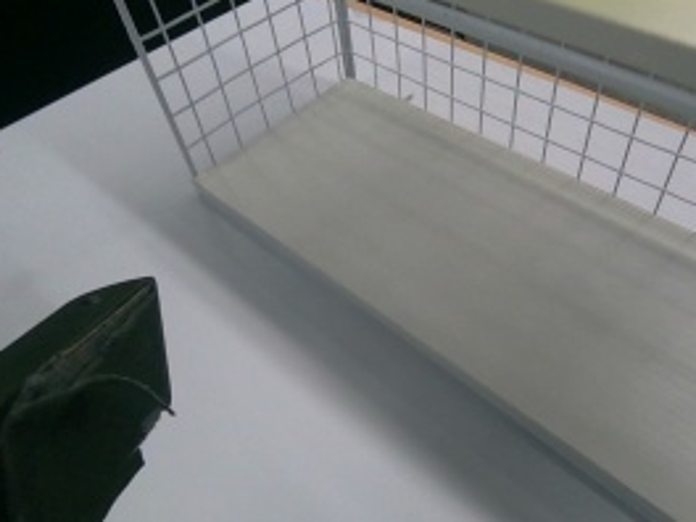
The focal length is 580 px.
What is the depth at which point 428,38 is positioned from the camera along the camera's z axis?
504 mm

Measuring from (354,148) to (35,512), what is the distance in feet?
1.147

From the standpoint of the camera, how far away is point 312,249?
0.340m

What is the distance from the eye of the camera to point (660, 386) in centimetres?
25.4

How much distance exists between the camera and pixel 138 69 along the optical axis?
0.531 meters

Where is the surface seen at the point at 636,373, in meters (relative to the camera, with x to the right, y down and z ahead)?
(0.137, 0.053, 0.260)

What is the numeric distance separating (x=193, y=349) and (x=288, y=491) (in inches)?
3.97

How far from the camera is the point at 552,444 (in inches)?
9.91

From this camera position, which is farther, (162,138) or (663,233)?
(162,138)

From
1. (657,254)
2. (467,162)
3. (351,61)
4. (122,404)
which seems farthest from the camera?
(351,61)

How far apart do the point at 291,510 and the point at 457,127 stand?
0.265 meters

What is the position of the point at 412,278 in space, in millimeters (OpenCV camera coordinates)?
(36, 10, 316)

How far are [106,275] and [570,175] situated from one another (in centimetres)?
29.7

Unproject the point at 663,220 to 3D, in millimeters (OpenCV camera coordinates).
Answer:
(181, -24, 315)

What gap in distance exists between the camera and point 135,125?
1.552 ft

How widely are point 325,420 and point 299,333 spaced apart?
5.5cm

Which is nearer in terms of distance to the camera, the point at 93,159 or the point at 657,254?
the point at 657,254

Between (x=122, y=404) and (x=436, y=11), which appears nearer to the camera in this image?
(x=122, y=404)

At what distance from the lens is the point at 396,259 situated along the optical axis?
1.070 ft

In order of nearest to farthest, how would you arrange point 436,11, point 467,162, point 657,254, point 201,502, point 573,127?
point 436,11 < point 201,502 < point 657,254 < point 467,162 < point 573,127

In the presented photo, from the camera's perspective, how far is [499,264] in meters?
0.313

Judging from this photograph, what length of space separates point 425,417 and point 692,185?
0.769 ft

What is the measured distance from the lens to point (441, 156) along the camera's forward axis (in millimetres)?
377
